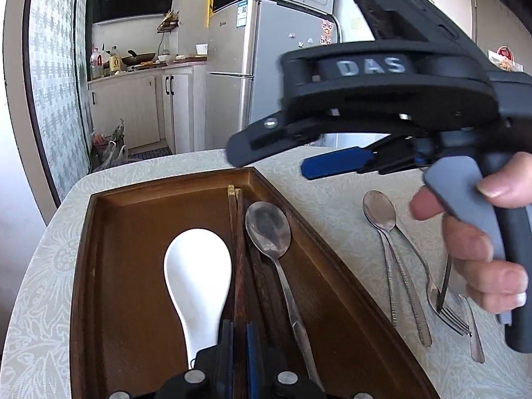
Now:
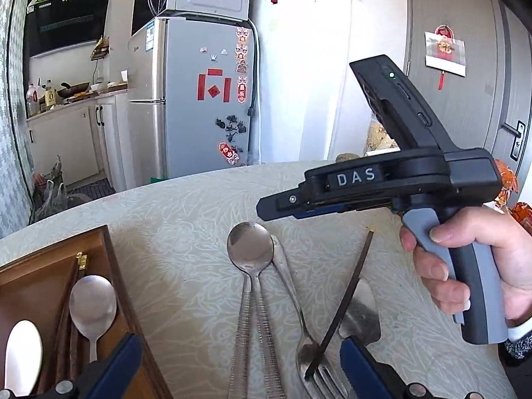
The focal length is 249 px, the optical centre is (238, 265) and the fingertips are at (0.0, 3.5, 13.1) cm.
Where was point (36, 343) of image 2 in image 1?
[222, 250]
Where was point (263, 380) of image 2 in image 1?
[411, 309]
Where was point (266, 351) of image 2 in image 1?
[409, 289]
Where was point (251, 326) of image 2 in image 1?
[394, 269]
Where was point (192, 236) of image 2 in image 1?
[326, 194]
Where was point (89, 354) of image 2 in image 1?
[276, 270]
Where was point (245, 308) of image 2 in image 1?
[387, 255]
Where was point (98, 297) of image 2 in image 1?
[278, 220]
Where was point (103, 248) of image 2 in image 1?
[250, 186]
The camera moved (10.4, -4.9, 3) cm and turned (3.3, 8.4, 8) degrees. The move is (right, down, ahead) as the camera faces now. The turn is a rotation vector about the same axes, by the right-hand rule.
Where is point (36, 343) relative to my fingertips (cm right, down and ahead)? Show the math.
Match in image 1: (222, 250)
Lens distortion: too large to triangulate
Depth by eye ~ 12.1 cm
Right of the camera ~ -13.9 cm
Down from the camera ~ 5.3 cm
From the fingertips = (right, down, depth) - fingertips = (-13.9, 5.3, 12.1) - (0.0, 3.5, 13.1) = (-13.9, 1.8, -1.0) cm
Between the fingers? no
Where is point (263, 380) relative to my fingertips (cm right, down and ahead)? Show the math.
Match in image 1: (411, 309)
Lens distortion: too large to triangulate
Depth by eye ~ 15.3 cm
Right of the camera ~ 1.6 cm
Down from the camera ~ 7.7 cm
From the fingertips = (right, down, depth) - fingertips = (1.6, 7.7, 15.3) - (0.0, 3.5, 13.1) = (1.6, 4.2, 2.2) cm
Between the fingers? no
